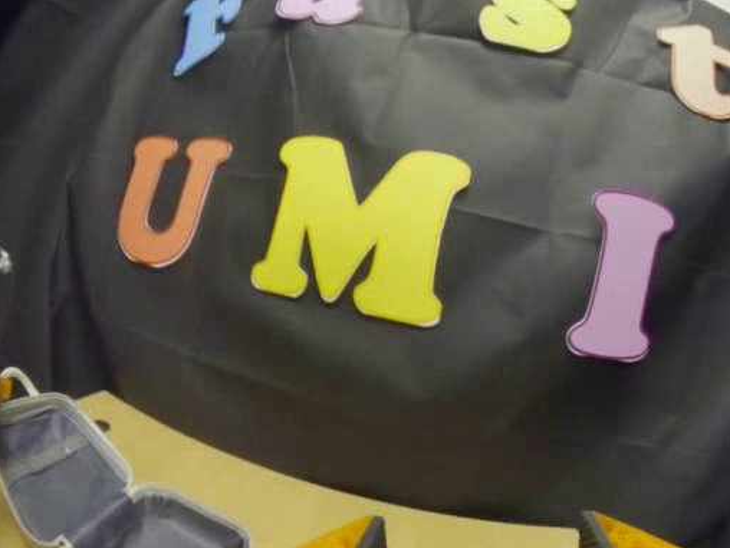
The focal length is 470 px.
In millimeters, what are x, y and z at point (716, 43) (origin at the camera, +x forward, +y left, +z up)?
(701, -688, 624)

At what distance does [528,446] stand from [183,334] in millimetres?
724

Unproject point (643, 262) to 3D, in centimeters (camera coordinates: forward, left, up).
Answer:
(70.7, -46.7, 3.9)

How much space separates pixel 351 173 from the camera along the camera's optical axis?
844 millimetres

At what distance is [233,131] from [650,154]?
78.8 centimetres

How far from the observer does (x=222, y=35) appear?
90.4cm

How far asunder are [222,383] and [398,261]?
447 millimetres

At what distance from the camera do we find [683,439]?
2.255ft

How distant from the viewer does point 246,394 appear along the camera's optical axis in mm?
890

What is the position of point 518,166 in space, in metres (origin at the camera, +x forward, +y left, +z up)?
(0.769, -0.252, 0.219)

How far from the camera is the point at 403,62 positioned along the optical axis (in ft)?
2.701

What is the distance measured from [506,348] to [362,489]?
0.431 meters

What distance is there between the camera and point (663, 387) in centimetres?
70.4

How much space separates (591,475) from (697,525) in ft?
1.057

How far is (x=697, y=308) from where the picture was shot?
696 millimetres

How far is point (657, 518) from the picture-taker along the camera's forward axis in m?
0.688

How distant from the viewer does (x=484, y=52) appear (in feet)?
2.591

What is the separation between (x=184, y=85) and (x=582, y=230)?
895 millimetres
